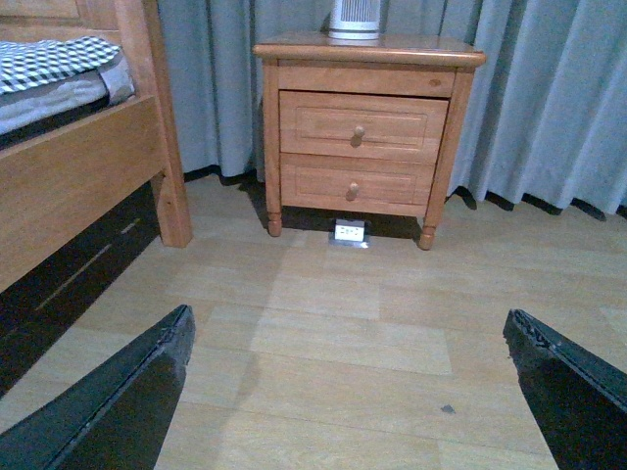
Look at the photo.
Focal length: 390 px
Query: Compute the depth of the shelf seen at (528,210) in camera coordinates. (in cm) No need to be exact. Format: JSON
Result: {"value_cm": null}
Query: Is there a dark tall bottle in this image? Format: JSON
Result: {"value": false}
Query: distance camera pixel (595,328)
(in cm) No need to be exact. Format: JSON
Result: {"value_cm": 82}
